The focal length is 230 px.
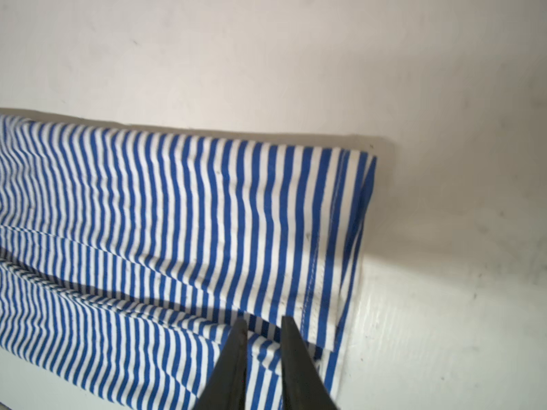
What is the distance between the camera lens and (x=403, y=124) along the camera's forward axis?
0.388 feet

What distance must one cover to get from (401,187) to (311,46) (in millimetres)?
84

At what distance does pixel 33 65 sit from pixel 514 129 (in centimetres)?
30.8

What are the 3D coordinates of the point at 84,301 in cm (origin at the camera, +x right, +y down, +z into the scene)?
(-15.3, 7.3, 18.0)

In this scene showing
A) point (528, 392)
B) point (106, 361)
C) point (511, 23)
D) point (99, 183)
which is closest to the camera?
point (511, 23)

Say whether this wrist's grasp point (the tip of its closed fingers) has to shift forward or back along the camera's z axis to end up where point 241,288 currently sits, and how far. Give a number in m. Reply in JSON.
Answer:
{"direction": "forward", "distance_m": 0.055}

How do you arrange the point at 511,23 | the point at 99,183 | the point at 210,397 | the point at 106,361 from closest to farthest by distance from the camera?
the point at 210,397
the point at 511,23
the point at 99,183
the point at 106,361

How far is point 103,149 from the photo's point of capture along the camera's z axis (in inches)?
6.15

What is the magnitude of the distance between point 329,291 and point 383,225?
0.05 metres

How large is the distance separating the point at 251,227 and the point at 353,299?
2.85 inches

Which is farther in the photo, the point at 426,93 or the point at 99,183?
the point at 99,183

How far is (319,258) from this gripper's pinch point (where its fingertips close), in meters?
0.06

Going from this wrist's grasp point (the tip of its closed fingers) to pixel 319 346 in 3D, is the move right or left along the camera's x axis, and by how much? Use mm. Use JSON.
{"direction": "right", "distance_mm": 34}

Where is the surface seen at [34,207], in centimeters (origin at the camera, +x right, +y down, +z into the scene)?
(-20.7, 0.2, 18.8)

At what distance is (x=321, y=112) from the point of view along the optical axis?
12.5cm

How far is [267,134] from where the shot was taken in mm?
134

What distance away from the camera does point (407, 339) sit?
5.35 inches

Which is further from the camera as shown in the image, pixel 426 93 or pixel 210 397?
pixel 426 93

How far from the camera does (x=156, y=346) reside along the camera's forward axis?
7.00 inches

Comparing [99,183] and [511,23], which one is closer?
[511,23]

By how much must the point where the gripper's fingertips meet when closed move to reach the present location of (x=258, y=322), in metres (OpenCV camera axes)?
(-0.004, 0.024, 0.058)

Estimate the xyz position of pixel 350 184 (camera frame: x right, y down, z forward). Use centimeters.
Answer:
(4.0, -1.0, 12.2)

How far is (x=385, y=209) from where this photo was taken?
0.417ft

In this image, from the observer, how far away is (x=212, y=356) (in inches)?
6.52

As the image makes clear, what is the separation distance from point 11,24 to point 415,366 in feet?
1.17

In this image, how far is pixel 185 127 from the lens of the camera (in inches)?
5.68

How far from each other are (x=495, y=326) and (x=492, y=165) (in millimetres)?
77
